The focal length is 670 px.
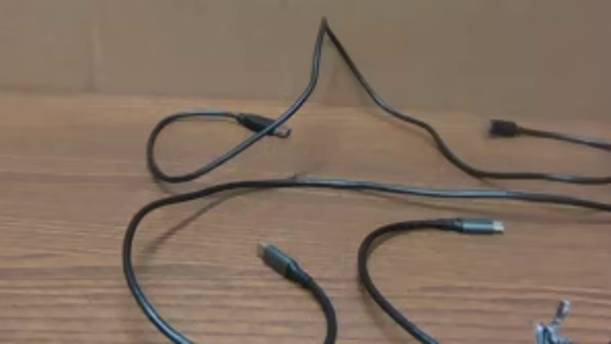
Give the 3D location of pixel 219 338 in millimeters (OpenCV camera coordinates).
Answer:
(-47, 88, 356)

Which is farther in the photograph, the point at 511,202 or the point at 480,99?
the point at 480,99

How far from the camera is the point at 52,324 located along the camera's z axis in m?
0.351

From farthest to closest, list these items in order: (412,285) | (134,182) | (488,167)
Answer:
(488,167), (134,182), (412,285)

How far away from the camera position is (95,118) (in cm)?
57.2

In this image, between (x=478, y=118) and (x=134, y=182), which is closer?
(x=134, y=182)

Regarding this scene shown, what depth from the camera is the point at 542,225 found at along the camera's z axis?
1.577 ft

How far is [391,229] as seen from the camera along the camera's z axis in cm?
45.4

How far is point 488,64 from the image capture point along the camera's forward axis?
0.617m

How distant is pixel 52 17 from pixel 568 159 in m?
0.461

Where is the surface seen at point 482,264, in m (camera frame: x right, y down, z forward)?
(0.106, 0.056, 0.436)

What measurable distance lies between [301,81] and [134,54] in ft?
0.516

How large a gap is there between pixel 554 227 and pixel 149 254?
27.1cm

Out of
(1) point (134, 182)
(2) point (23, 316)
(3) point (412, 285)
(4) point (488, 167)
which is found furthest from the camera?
(4) point (488, 167)

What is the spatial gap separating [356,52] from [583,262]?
261 mm

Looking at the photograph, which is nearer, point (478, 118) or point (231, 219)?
point (231, 219)

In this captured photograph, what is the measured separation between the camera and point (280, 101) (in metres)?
0.628

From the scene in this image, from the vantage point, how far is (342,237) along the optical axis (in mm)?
446

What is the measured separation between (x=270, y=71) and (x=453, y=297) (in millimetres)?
290

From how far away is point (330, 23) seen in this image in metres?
0.596

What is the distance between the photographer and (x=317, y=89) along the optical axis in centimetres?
62.4

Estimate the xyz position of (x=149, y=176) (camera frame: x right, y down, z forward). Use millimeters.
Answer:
(-119, 3, 494)

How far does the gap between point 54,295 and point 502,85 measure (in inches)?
17.09
